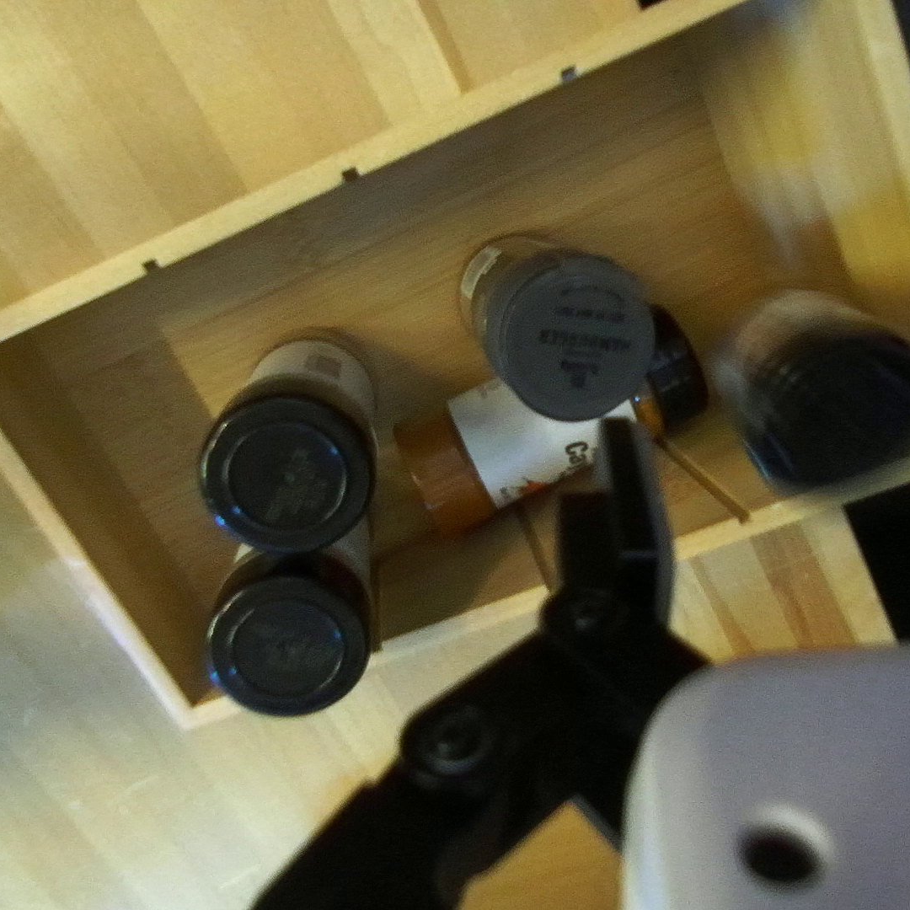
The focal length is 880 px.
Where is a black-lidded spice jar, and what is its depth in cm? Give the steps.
Location: (288, 453)
Opposite edges: (204, 444), (373, 442)
Size in the image = sqrt((373 - 204)**2 + (444 - 442)**2) = 169 px
Actual size ~ 4.2 cm
Depth = focal length * actual size / size in the image = 880 * 4.2 / 169 = 21.9 cm
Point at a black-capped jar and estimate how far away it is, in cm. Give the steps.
Location: (293, 620)
Opposite edges: (210, 625), (373, 615)
Size in the image = sqrt((373 - 210)**2 + (625 - 615)**2) = 163 px
Actual size ~ 4.3 cm
Depth = focal length * actual size / size in the image = 880 * 4.3 / 163 = 23.2 cm
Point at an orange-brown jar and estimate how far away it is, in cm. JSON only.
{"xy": [484, 450], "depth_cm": 30.4}
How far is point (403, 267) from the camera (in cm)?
32.4
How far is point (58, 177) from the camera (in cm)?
30.4
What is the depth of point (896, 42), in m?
0.217
